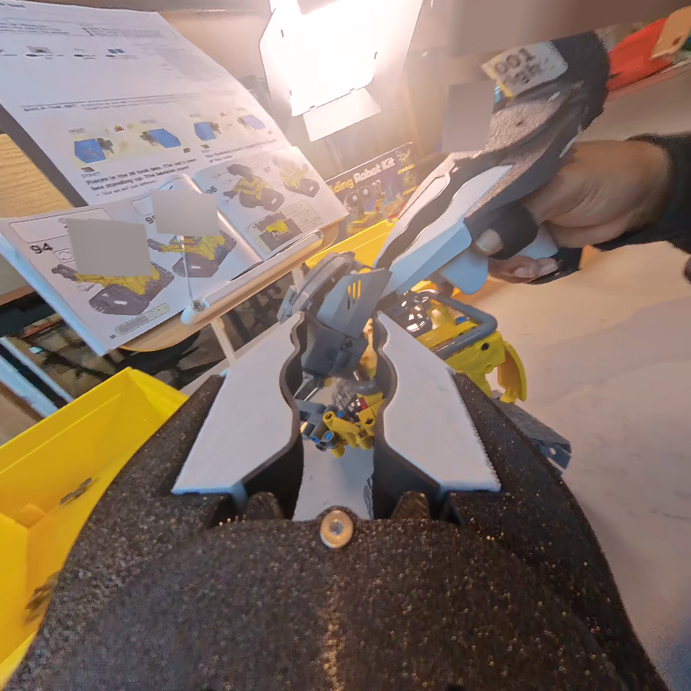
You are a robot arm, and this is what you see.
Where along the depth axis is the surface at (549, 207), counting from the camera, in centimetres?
16.9 cm
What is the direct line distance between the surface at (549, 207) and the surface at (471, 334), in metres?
0.089 m
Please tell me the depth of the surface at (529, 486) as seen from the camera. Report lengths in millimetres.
63 mm
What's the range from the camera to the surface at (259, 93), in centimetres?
292.5 cm
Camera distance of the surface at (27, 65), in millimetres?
303 mm
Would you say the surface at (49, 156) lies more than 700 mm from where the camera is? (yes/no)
no
